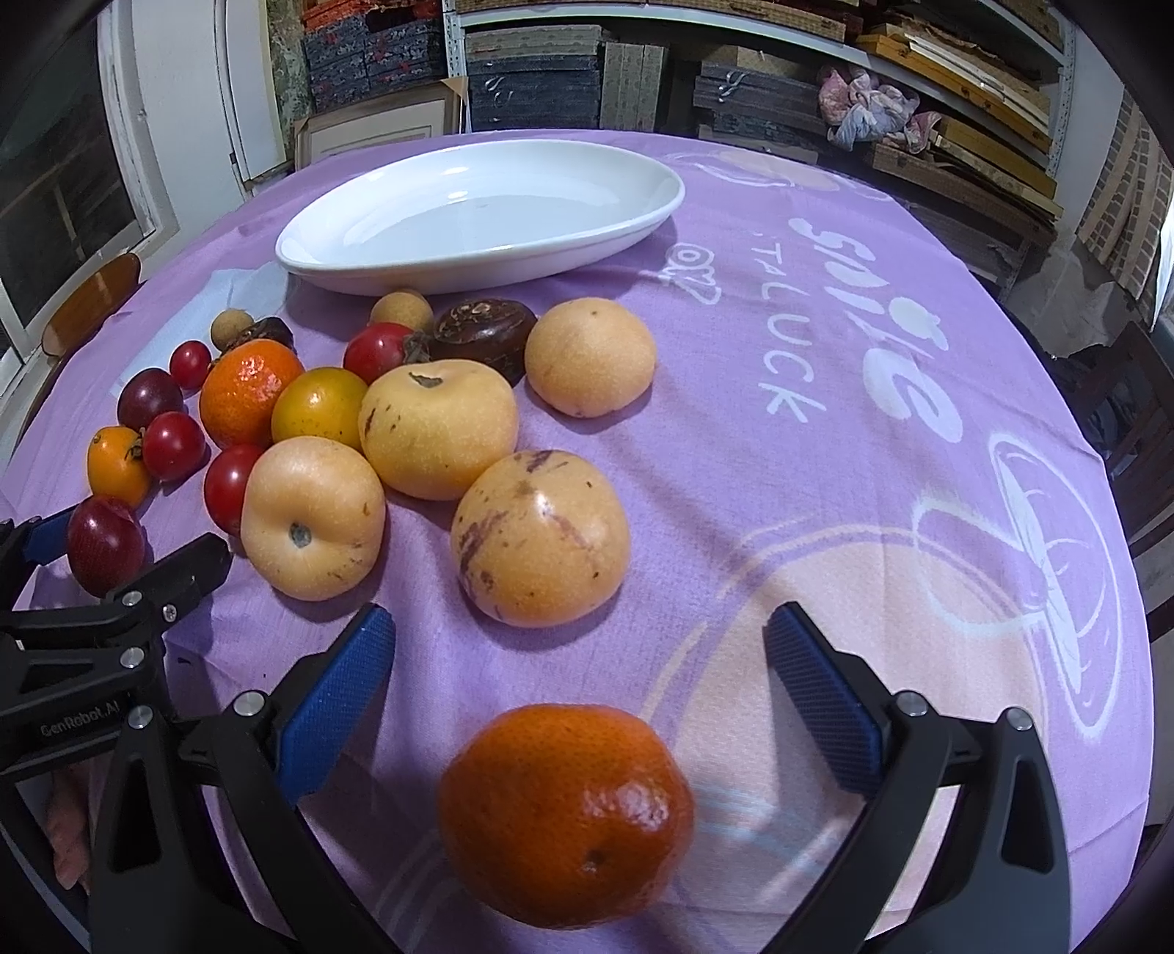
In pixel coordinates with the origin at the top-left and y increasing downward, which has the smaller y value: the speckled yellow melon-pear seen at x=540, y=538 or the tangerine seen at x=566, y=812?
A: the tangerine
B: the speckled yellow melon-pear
B
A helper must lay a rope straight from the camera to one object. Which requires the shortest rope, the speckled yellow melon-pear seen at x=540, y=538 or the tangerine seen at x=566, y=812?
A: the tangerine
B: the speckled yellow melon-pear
A
